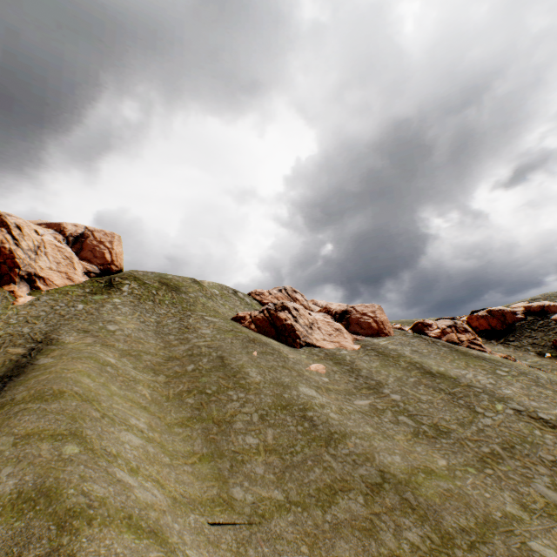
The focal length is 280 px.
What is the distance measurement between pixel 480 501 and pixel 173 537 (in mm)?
15957

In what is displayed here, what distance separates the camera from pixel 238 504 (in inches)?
511

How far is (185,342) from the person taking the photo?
31.1m

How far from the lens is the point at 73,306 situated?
3419 centimetres

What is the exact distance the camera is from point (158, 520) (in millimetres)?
10086

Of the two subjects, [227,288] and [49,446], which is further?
[227,288]

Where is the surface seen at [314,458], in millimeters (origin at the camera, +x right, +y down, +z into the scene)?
(2154, 10718, 16609)

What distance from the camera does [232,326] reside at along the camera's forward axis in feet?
126

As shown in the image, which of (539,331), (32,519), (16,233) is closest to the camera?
(32,519)

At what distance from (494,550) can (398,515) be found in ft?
13.4

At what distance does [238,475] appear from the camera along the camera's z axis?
14.8 metres

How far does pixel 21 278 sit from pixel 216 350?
28397 mm

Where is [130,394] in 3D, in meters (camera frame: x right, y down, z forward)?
(-9.71, 7.60, 18.22)

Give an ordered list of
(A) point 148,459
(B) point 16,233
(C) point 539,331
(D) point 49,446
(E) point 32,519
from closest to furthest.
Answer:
(E) point 32,519
(D) point 49,446
(A) point 148,459
(B) point 16,233
(C) point 539,331

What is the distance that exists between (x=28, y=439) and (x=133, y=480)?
4387 mm

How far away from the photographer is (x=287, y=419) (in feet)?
64.3

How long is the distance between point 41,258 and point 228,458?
40975 mm

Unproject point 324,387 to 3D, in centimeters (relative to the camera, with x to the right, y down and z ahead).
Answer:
(423, 1012, 2581)

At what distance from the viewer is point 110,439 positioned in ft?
41.7

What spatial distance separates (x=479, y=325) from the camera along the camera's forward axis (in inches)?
2133

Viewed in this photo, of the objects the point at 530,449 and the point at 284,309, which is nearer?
the point at 530,449

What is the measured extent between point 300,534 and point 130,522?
7.34 m

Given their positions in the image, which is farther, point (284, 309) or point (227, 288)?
point (227, 288)
